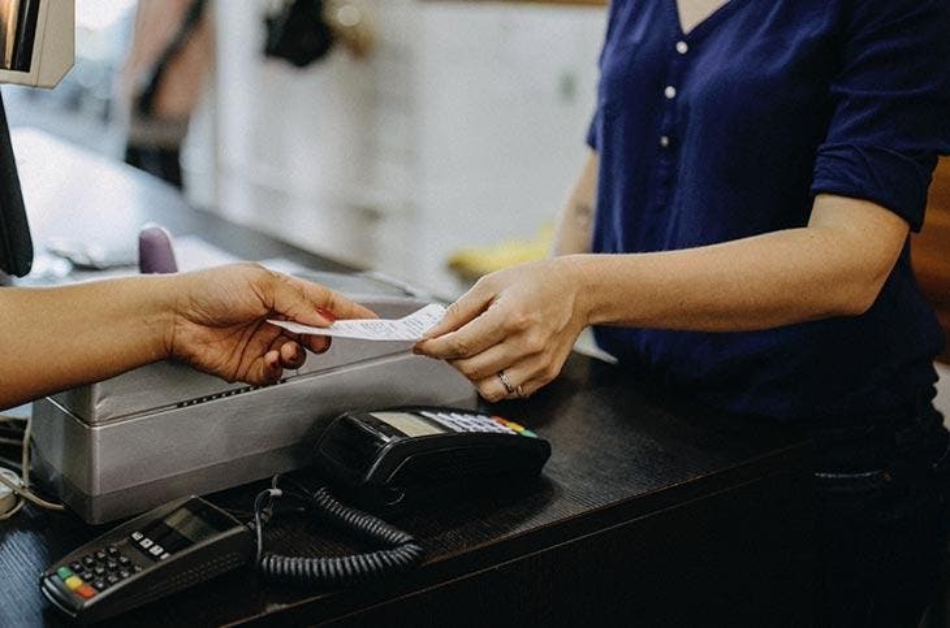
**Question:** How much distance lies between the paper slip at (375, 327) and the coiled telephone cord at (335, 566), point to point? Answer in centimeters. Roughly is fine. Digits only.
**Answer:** 19

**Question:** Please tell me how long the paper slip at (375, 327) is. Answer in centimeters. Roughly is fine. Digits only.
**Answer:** 13

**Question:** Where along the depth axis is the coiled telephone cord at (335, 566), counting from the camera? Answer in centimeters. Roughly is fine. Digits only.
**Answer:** 120

